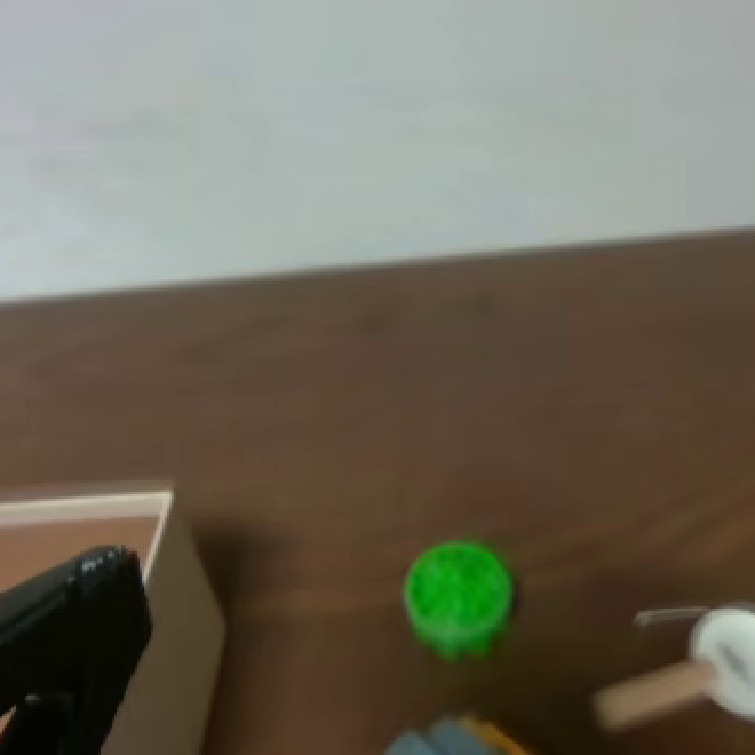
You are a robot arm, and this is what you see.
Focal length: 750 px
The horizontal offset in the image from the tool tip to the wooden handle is 0.067 m to the right.
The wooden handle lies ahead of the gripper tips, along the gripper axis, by 0.155 m.
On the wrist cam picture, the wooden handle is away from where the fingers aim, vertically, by 0.202 m down.
